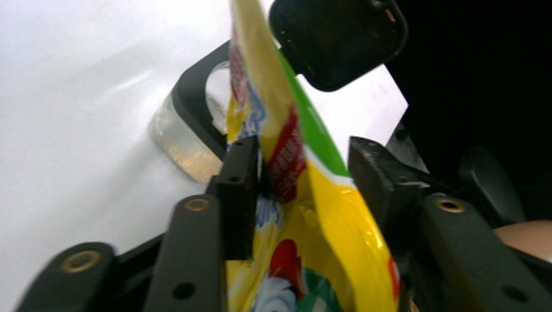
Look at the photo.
Input: Do you think the spot at pixel x=509, y=261 or the spot at pixel x=27, y=95 is closer to the camera? Answer in a sentence.
Output: The spot at pixel x=509, y=261 is closer.
Input: Depth reading at the spot at pixel x=276, y=168? Tell me briefly.
Output: Estimated at 9.0 cm.
Input: What is the depth separation between the spot at pixel x=343, y=34 and the spot at pixel x=471, y=151, the farther of the two? Tell me briefly.
Output: Roughly 19.8 cm farther from the camera.
Input: what is distance of the spot at pixel x=176, y=51 to the camera
Tell me briefly.
Output: Close to 24.9 cm.
